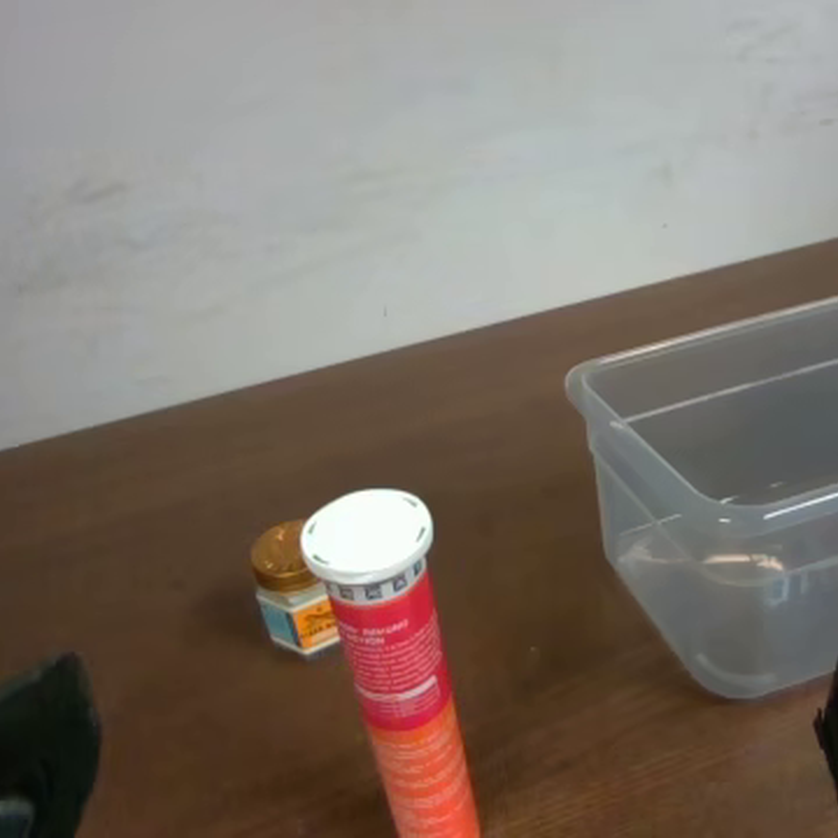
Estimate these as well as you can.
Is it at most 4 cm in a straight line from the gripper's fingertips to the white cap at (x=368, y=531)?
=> no
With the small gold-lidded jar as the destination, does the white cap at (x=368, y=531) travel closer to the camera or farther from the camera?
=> farther
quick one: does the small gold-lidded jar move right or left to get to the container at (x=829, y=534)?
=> right
